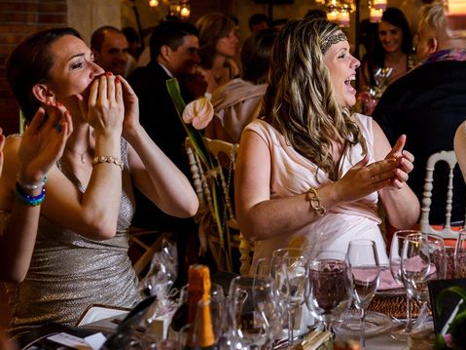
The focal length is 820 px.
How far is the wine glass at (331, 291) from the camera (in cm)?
163.3
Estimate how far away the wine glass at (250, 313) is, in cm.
156.2
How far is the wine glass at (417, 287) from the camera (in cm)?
176.3
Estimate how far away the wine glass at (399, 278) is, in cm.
181.6
